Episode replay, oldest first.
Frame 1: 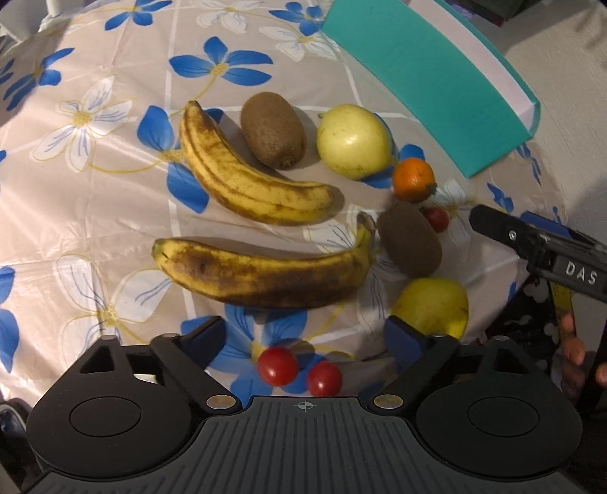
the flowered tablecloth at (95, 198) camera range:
17.2 cm
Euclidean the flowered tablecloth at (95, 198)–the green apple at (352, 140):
20.3 cm
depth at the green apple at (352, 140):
20.1 cm
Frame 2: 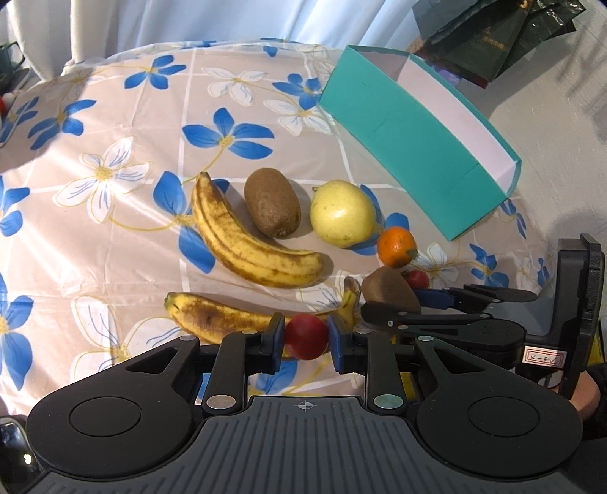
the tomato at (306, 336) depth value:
13.1 cm
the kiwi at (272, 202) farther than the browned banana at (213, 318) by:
5.2 cm
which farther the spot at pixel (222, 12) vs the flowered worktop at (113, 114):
The spot at pixel (222, 12)
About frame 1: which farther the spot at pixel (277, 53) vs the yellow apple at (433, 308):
The spot at pixel (277, 53)
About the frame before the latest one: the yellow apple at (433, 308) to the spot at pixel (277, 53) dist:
30.3 cm
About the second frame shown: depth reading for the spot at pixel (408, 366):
8.5 cm
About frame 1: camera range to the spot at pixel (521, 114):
32.2 cm
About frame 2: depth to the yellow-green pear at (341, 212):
24.6 cm
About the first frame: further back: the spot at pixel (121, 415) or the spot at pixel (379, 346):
The spot at pixel (379, 346)
